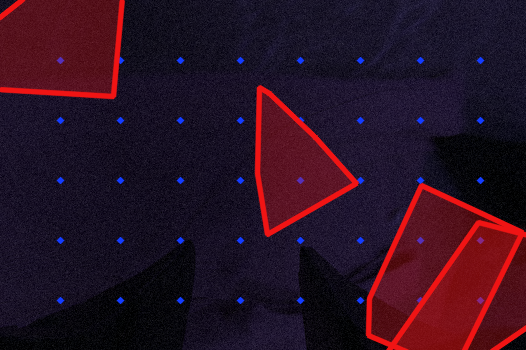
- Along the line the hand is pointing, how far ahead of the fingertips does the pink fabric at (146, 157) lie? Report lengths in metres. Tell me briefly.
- 0.037 metres.
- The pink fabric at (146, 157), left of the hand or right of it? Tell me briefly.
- Confirmed: left.
